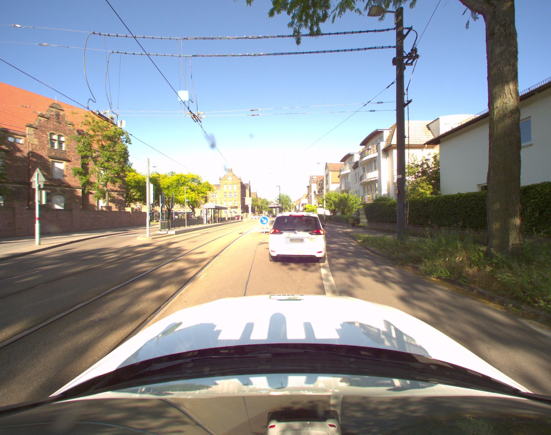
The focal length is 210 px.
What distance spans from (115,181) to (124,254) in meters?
30.5

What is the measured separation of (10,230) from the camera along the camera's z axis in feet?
51.4

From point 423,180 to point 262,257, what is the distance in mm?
16633

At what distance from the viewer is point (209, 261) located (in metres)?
7.35

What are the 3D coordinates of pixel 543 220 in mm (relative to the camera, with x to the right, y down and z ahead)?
(8202, 96, 6195)

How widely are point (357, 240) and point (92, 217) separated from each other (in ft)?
87.1

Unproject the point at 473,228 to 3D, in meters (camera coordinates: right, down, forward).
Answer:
(5.33, 0.29, 5.53)

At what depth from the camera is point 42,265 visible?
7.36 m

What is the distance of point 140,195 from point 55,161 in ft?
81.2

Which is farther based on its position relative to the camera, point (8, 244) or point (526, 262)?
point (8, 244)

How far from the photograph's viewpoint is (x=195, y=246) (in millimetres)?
10944

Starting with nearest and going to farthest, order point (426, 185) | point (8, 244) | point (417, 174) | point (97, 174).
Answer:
point (8, 244) < point (426, 185) < point (417, 174) < point (97, 174)

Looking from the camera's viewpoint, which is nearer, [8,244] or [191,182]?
[8,244]

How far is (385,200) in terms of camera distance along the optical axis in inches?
725

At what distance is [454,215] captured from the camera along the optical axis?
9319mm

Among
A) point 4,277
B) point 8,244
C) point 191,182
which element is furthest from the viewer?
point 191,182

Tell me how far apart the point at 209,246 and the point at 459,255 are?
31.7 feet

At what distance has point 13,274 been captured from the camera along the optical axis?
6.43 meters

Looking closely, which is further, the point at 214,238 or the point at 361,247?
the point at 214,238

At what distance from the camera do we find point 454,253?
204 inches

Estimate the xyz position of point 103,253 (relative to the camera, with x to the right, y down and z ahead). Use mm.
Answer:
(-7390, 1544, 9608)

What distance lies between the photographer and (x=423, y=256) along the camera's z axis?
5.73 m

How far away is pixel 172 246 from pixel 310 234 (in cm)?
803
